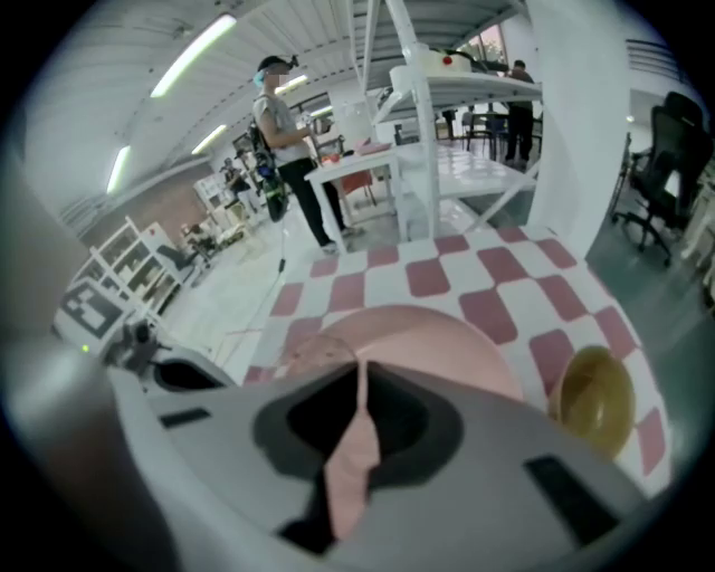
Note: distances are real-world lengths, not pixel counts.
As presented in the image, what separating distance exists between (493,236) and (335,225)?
1.04 metres

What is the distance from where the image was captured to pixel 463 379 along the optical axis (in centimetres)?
15.0

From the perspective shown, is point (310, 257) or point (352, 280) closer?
point (352, 280)

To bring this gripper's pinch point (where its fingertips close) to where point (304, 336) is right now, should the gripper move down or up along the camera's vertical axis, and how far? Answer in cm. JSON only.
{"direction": "down", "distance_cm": 3.6}

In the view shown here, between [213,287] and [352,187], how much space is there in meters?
2.46

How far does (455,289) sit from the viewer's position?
236 mm

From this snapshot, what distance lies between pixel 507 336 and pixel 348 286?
25.6 centimetres

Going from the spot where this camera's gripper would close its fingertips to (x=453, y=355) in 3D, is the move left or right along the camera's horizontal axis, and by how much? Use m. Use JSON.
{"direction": "right", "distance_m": 0.110}

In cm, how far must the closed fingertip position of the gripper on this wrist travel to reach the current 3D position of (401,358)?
10.8

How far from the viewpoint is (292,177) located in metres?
1.01

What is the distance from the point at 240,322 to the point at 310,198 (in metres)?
1.29

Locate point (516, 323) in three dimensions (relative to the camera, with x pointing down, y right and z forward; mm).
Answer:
(55, 203, 170)

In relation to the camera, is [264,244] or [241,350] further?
[264,244]

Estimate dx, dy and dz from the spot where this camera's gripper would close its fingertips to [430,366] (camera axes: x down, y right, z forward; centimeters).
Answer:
(4.5, 8.6, 6.6)

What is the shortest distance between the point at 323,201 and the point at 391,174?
46.5 cm

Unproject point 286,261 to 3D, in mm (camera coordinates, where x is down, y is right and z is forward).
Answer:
(-221, -866, 1822)

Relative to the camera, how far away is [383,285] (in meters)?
0.28

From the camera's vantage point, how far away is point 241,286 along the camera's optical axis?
1790mm

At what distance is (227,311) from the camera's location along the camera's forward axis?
5.094 ft

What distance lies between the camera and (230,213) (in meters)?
2.48

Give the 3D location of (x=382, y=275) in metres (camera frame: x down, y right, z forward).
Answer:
(-0.011, 0.037, 0.299)

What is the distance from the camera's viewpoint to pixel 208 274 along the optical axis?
97.68 inches

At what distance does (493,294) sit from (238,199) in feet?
12.31

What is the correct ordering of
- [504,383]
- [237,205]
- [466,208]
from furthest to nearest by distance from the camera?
[237,205]
[466,208]
[504,383]

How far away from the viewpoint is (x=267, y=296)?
150.8 centimetres

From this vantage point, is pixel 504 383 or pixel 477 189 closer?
pixel 504 383

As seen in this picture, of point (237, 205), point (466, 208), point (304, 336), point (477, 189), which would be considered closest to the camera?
point (304, 336)
